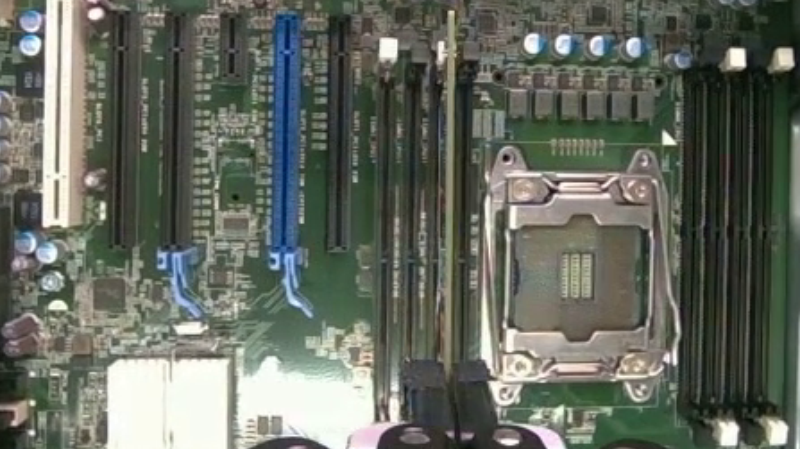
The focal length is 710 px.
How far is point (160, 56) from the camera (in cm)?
27.1
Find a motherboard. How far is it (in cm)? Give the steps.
Location: (308, 152)
Edges: (16, 219), (785, 202)
Size in the image = √((785 - 16)² + (219 - 202)²) = 769 px
Actual size ≈ 30.5 cm
Depth = focal length · actual size / size in the image = 710 · 30.5 / 769 = 28.2 cm
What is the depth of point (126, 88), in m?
0.268
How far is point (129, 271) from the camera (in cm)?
27.0
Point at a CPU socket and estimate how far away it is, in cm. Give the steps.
Location: (575, 247)
Edges: (576, 172), (581, 380)
Size in the image = √((581 - 576)² + (380 - 172)²) = 208 px
Actual size ≈ 8.3 cm
Depth = focal length · actual size / size in the image = 710 · 8.3 / 208 = 28.3 cm
